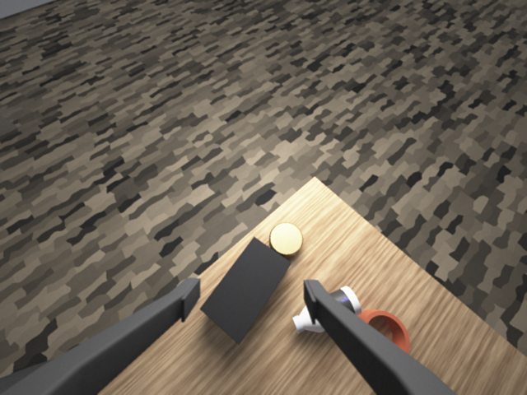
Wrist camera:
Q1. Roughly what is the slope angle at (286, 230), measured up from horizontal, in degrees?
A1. approximately 0°

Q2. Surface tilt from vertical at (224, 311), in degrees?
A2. approximately 90°

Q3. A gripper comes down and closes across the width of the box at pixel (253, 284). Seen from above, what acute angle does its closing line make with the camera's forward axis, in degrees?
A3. approximately 54°

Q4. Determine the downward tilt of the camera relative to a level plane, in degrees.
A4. approximately 65°

